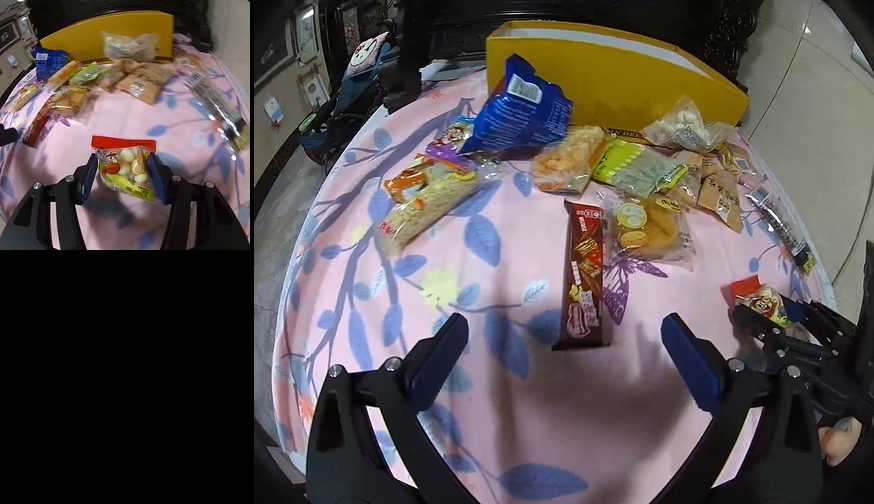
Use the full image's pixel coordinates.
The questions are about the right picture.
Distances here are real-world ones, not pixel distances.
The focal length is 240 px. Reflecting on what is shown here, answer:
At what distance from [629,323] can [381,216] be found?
0.24m

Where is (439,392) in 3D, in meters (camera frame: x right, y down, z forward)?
(-0.081, 0.096, 0.118)

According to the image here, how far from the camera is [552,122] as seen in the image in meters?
0.19

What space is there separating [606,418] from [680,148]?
0.27 metres

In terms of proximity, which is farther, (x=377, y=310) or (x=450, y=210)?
(x=450, y=210)

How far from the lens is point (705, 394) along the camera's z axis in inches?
2.42

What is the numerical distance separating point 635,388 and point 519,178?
0.20 meters

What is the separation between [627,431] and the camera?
119mm

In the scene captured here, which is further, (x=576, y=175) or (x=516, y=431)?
(x=576, y=175)

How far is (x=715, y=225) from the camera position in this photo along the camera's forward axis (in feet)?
0.73

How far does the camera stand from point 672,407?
0.13m

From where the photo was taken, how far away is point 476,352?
0.14 meters

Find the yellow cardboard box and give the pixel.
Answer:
(615, 85)

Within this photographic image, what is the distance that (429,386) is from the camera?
0.07 metres

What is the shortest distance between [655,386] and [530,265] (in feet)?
0.42

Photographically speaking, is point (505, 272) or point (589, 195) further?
point (589, 195)

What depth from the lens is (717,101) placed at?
0.685 feet

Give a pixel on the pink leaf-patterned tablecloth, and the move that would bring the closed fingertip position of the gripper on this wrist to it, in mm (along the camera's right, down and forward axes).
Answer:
(487,407), offset (-48, 67, -11)

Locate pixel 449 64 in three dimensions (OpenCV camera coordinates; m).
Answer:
(-0.278, -0.442, 0.404)

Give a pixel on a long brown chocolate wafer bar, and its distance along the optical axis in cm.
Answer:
(584, 272), 16.2 cm
